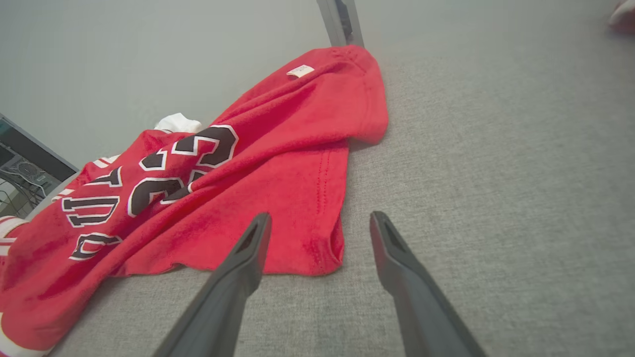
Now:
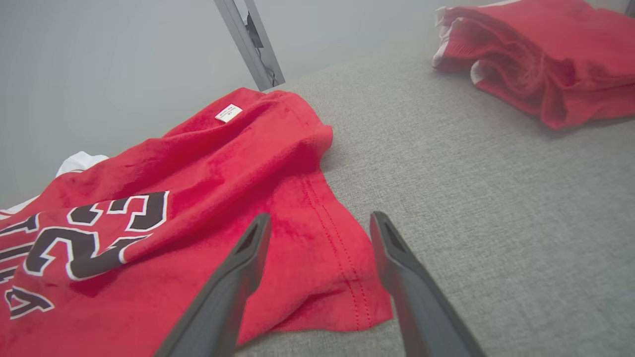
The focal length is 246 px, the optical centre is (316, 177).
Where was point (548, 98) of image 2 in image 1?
out of view
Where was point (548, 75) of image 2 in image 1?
out of view
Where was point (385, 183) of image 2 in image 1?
[584, 165]
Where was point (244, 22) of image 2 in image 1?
out of view
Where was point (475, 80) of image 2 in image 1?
out of view
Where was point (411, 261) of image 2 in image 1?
on the gripper
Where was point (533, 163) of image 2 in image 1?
out of view
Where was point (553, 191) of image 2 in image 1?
out of view
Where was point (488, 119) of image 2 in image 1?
out of view
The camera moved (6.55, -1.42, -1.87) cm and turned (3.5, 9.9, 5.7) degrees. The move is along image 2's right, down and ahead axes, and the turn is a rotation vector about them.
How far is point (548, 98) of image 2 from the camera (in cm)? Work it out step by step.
Same point in image 1: out of view, so can't triangulate
Estimated depth ~ 13.6 cm
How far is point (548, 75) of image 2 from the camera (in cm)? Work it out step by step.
Same point in image 1: out of view, so can't triangulate
Estimated depth ~ 13.0 cm
